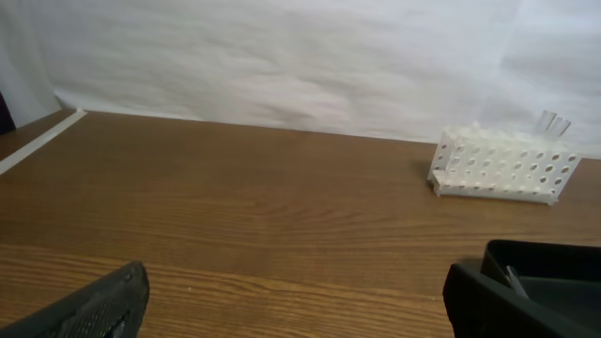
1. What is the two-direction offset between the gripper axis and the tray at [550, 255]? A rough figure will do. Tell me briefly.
The gripper should go 0.26 m right and 0.15 m down.
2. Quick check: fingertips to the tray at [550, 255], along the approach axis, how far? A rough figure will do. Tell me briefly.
The tray: 0.19 m.
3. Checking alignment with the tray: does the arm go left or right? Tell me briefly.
Looks like right.
